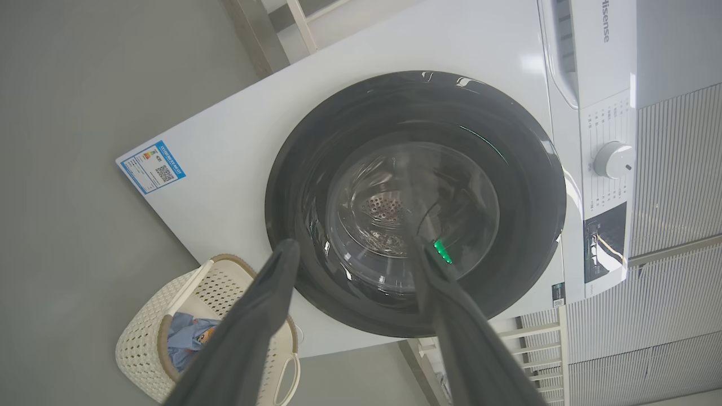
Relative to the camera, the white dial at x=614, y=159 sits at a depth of 403 mm.
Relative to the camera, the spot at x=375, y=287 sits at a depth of 532 mm.
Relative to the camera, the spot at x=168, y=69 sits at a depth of 631 mm.
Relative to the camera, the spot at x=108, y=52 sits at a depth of 523 mm.
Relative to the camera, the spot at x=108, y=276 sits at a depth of 415 mm.
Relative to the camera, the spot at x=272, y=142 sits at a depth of 416 mm.
